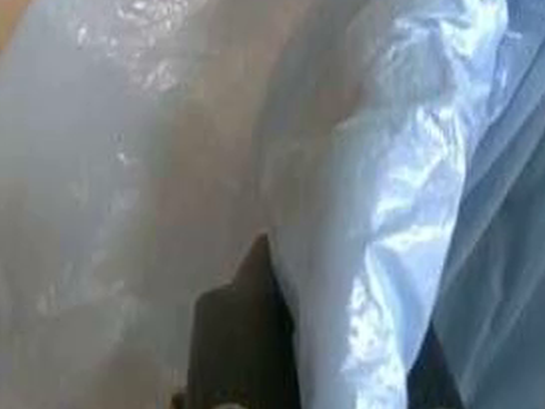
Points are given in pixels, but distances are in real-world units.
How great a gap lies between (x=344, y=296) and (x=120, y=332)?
75 mm

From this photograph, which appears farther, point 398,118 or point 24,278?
point 24,278

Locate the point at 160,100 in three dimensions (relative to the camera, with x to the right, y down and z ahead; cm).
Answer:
(-3.0, -2.0, 17.4)

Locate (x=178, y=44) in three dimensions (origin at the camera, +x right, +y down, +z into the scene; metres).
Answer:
(-0.025, -0.032, 0.178)

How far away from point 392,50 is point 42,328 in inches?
3.92

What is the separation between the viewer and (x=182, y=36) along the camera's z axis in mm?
178

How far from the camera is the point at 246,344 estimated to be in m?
0.113

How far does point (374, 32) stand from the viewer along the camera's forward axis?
0.111 m

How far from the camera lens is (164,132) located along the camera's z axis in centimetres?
17.1

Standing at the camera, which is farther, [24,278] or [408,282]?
[24,278]

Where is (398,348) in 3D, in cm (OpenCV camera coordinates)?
(1.9, 1.7, 9.9)

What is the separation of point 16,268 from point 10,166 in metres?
0.020

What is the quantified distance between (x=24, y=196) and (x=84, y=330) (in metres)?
0.031

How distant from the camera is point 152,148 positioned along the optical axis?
170 mm

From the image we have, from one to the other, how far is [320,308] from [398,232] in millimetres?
15

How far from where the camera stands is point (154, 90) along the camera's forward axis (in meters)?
0.174

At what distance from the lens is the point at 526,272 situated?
0.239 metres

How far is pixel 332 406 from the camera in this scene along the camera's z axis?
0.095m

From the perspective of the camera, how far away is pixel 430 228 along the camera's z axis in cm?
10.3

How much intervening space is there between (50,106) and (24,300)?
39 mm
